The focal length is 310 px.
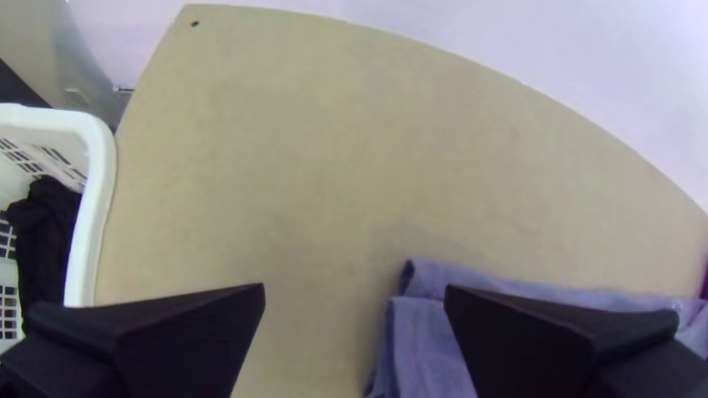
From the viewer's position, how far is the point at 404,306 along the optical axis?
0.177 m

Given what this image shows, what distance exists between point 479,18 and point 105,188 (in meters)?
0.414

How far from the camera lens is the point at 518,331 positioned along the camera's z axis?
65 mm

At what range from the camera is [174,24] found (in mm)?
208

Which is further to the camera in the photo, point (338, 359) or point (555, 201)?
point (555, 201)

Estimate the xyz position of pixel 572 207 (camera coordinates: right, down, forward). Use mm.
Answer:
(198, 6, 235)

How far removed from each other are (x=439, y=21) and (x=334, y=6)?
0.133 m

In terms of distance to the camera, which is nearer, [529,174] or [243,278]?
[243,278]

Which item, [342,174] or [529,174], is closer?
[342,174]

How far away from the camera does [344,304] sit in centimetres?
18.2

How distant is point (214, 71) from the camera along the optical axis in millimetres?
203

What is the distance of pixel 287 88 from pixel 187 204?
0.105 m

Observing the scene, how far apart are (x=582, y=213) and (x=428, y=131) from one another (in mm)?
171

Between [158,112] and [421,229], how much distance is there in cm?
20.3

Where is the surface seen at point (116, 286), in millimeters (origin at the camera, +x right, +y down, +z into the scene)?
(-155, 55, 155)

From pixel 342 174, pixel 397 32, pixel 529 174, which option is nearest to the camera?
pixel 342 174

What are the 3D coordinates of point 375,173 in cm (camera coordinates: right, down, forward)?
(1.4, -1.7, 20.6)

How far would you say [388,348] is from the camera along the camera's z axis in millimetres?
170

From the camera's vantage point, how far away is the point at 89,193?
6.00 inches

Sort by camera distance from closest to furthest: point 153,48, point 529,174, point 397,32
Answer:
1. point 529,174
2. point 397,32
3. point 153,48

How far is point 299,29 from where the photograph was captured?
8.88 inches

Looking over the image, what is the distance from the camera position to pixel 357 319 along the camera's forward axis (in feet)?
0.593

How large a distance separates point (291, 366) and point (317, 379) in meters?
0.018
